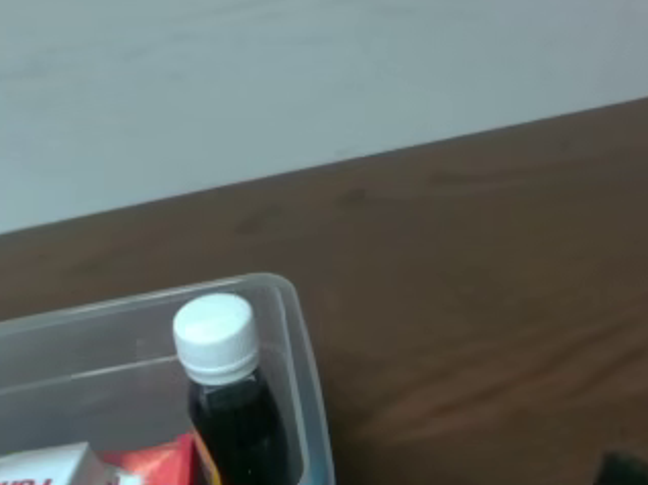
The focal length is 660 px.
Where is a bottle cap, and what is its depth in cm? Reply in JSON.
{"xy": [214, 331], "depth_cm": 21.9}
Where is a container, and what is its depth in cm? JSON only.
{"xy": [66, 375], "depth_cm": 28.9}
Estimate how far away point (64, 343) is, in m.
0.28
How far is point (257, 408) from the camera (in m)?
0.23
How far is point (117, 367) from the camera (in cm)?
28.7
